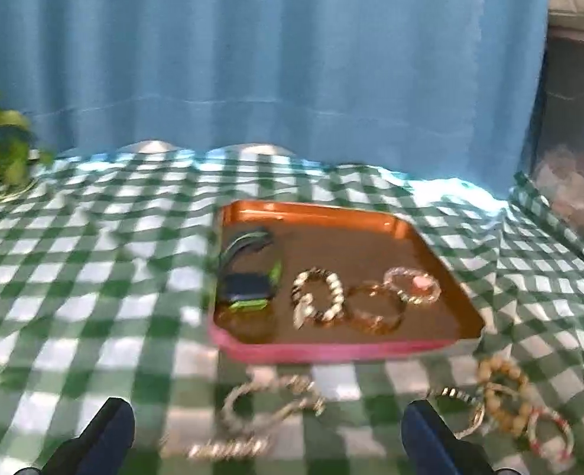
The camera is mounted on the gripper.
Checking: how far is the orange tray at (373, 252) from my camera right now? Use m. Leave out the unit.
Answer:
0.433
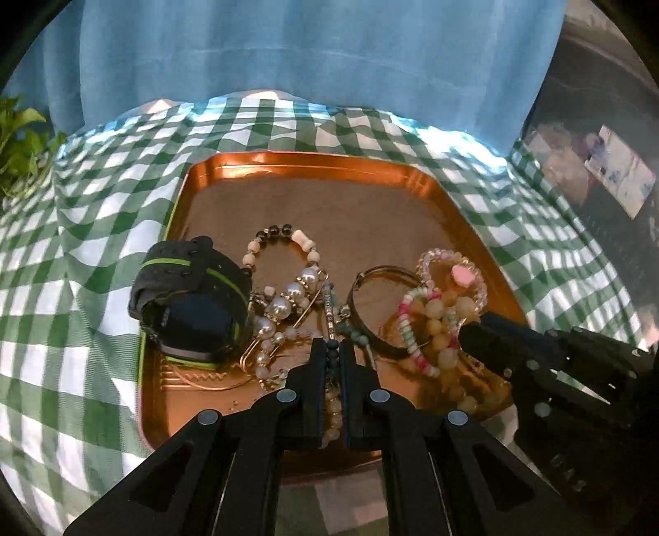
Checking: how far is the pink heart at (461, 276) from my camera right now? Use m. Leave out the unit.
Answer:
0.182
